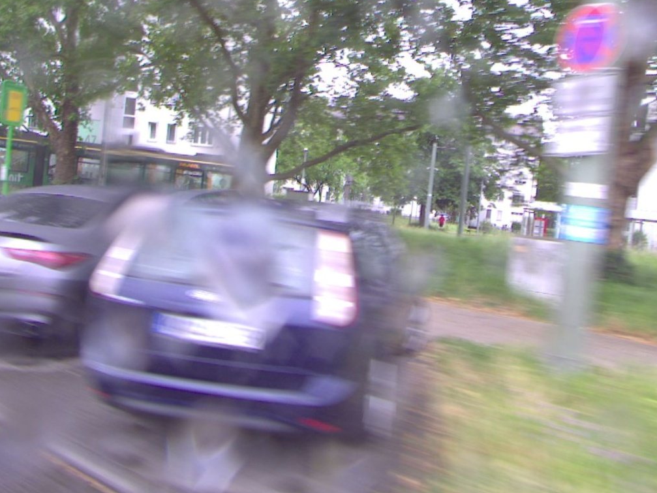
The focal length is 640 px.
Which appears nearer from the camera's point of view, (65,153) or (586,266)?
(586,266)

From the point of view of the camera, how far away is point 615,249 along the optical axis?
477 inches

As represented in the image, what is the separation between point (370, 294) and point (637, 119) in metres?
10.5

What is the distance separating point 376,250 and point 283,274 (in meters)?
0.89

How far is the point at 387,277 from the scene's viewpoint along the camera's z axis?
4718 millimetres

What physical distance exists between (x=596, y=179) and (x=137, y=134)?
4711 cm

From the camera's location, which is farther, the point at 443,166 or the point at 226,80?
the point at 443,166

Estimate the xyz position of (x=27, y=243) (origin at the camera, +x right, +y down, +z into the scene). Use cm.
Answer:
(-241, -3, 538)

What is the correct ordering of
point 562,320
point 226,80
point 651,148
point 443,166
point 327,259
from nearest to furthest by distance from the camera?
point 327,259
point 562,320
point 651,148
point 226,80
point 443,166

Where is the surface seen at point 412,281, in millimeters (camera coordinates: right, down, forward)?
(744, 292, 5665)

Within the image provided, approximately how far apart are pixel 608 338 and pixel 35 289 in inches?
272

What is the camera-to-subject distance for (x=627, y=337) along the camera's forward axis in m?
8.49

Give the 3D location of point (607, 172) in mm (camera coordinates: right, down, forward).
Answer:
(2433, -623, 5439)

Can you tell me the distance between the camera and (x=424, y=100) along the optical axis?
69.5ft

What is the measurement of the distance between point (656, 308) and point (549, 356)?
11.0 feet

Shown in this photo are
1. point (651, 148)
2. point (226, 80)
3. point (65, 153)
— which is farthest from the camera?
point (65, 153)

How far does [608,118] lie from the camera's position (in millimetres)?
5293

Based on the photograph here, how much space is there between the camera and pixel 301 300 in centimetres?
348

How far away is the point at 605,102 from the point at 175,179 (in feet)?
113

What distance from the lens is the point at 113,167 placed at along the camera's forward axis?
123 feet

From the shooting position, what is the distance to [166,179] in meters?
37.7

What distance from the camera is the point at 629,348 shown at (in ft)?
26.1

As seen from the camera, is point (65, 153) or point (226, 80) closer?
point (226, 80)
